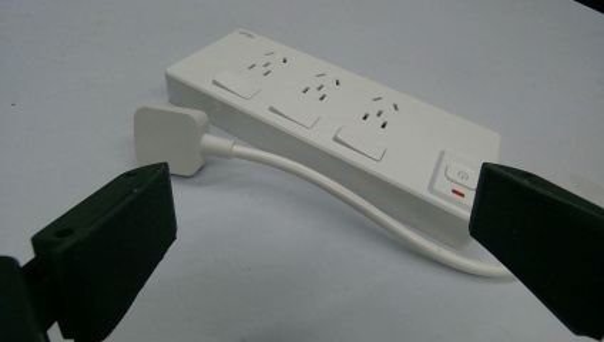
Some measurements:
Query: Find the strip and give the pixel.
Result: (335,131)
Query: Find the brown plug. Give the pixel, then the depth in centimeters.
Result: I can't find the brown plug in this picture.
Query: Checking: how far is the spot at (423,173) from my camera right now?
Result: Roughly 16.9 centimetres.
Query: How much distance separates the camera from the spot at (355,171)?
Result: Roughly 17.1 centimetres.
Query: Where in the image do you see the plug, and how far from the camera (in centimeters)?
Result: (171,138), 16.3 centimetres
